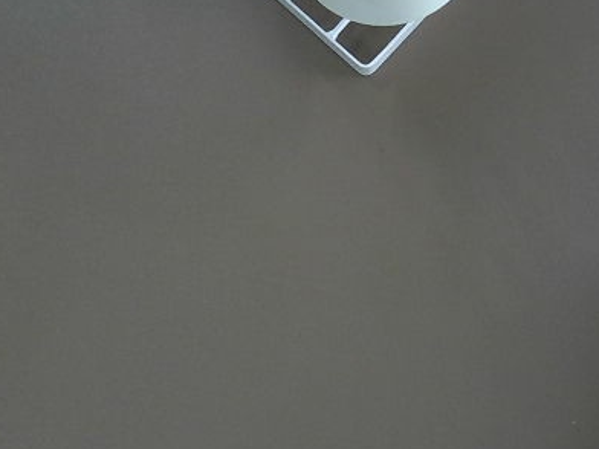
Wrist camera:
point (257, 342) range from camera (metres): 0.36
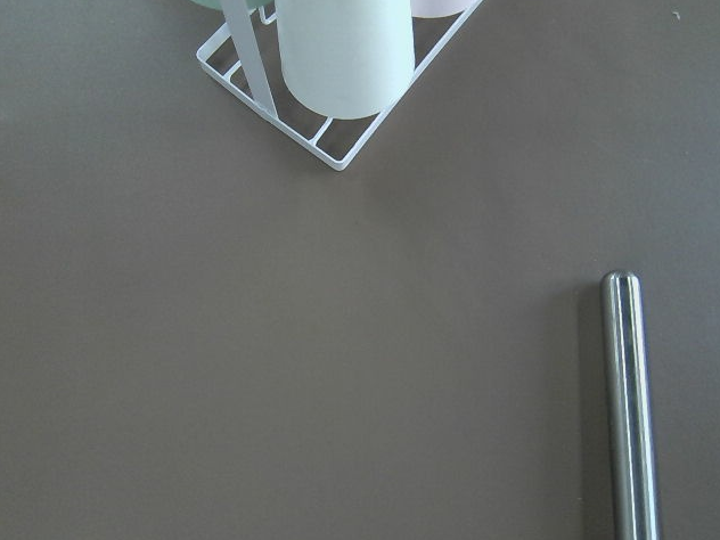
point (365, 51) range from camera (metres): 0.25
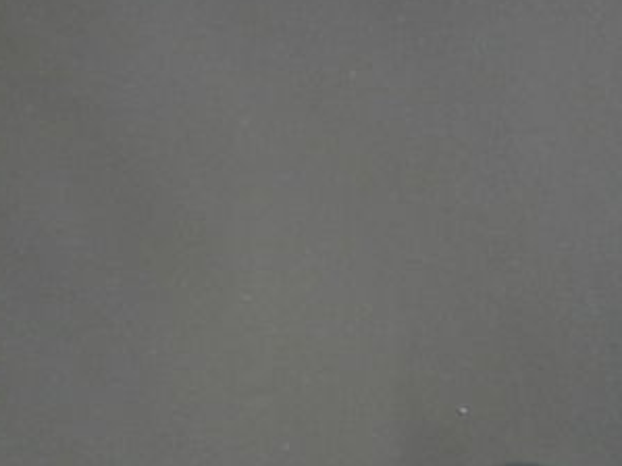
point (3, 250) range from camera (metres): 0.19
